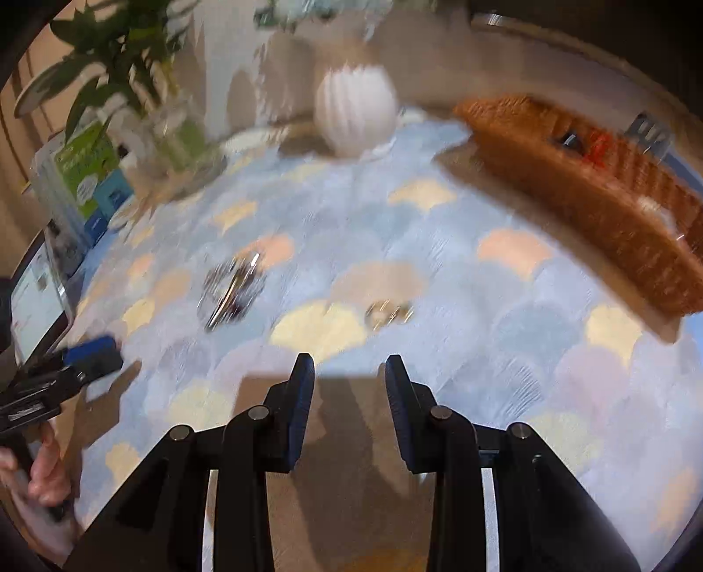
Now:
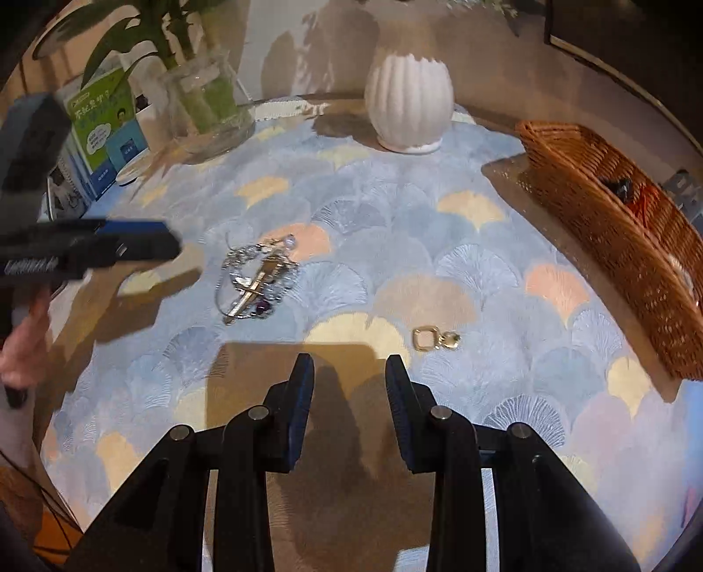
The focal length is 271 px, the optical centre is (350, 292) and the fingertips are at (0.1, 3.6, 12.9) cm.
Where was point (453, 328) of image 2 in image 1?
[405, 303]
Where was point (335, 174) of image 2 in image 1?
[296, 190]
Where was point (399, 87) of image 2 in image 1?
[340, 100]
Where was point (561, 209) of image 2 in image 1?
[513, 178]
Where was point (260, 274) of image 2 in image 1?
[232, 286]
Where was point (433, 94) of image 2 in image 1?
[374, 99]
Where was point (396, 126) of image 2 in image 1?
[345, 136]
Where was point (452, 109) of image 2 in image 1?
[398, 110]
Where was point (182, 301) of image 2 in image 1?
[170, 320]
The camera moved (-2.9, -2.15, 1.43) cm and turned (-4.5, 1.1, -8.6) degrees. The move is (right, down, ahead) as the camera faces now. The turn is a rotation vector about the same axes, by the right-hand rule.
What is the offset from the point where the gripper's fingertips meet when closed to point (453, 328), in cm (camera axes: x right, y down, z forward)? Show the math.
In image 1: (405, 303)
Lens distortion: too large to triangulate
Estimated depth ≈ 14.4 cm
Right of the camera ≈ 5.8 cm
Down from the camera ≈ 2.0 cm
From the fingertips = (right, down, depth) - fingertips = (5.8, 2.0, 14.4) - (0.1, 3.6, 12.9) = (5.7, -1.6, 1.5) cm
If I closed now, would that point be between the fingertips? no
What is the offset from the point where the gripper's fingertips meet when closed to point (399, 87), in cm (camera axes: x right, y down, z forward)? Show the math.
In image 1: (340, 100)
Lens distortion: too large to triangulate
Estimated depth ≈ 19.0 cm
Right of the camera ≈ 4.4 cm
Down from the camera ≈ -18.6 cm
From the fingertips = (right, down, depth) - fingertips = (4.4, -18.6, 19.0) - (0.1, 3.6, 12.9) = (4.3, -22.2, 6.1) cm
If I closed now, would that point be between the fingertips? no
